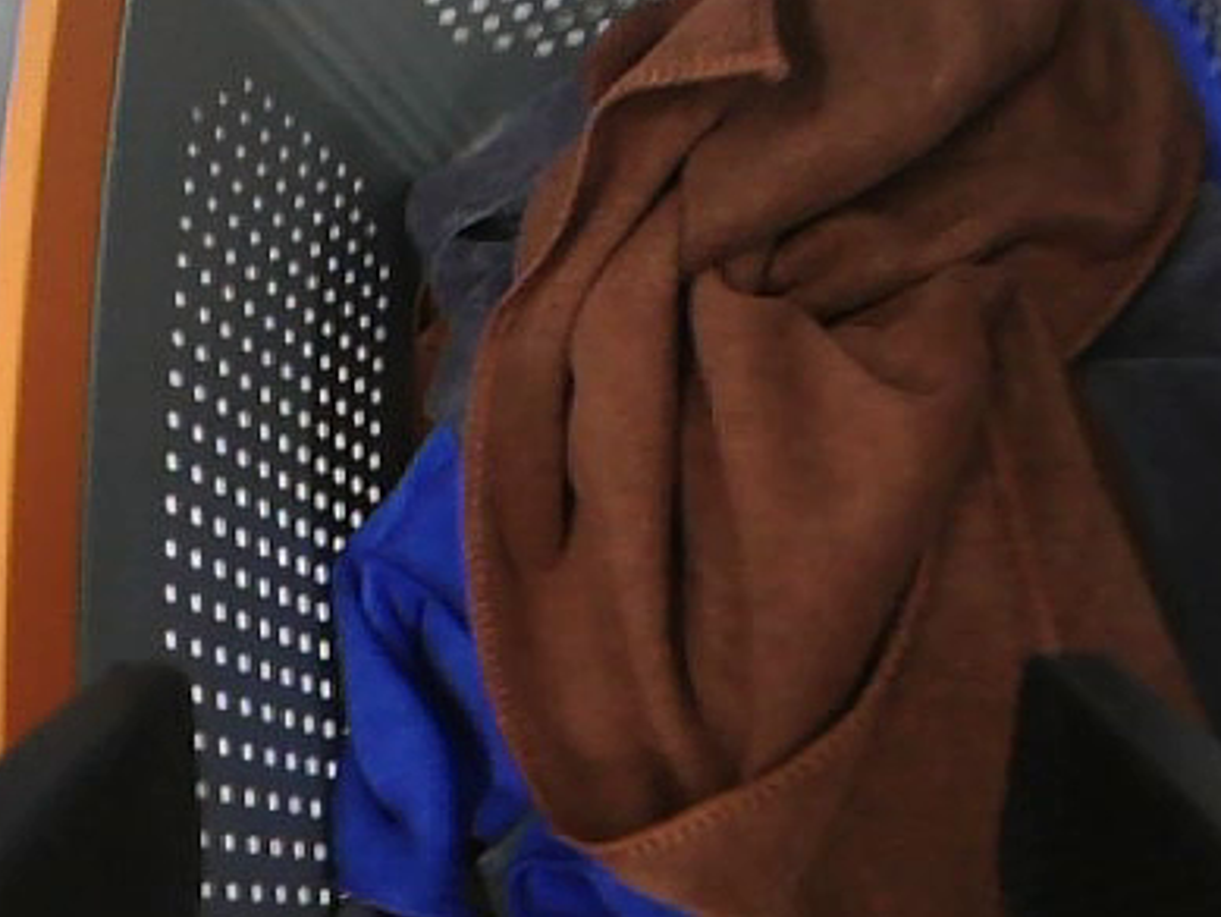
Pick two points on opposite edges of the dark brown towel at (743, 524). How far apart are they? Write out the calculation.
Real size: about 14.0 cm
Edges: (468, 517), (1123, 535)
Size in pixels = sqrt((1123 - 468)^2 + (535 - 517)^2) = 655 px
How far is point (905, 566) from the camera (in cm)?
28.8
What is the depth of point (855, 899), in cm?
28.2
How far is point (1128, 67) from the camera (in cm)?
37.1
